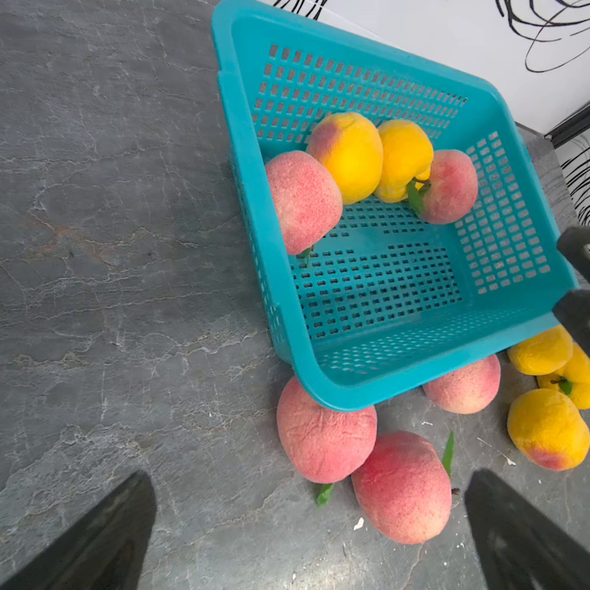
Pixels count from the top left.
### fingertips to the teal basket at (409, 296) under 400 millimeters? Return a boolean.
True

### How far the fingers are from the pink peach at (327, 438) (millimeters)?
128 millimeters.

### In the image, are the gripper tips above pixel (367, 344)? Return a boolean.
False.

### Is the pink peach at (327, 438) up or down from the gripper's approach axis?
Down.

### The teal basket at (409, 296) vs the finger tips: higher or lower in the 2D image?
Higher.

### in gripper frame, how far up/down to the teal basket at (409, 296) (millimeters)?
80 millimeters down.

